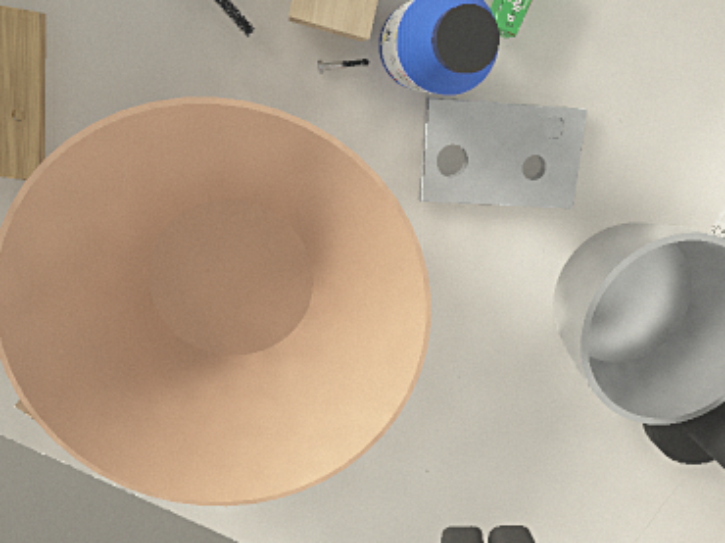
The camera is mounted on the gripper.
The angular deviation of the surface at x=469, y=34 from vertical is 90°.
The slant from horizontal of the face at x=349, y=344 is 53°.
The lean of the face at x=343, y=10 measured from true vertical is 90°.
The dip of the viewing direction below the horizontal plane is 74°.
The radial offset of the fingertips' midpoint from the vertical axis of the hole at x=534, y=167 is 0.14 metres.
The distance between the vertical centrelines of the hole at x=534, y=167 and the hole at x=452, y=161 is 0.06 metres.
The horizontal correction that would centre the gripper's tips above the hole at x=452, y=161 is 0.08 metres.
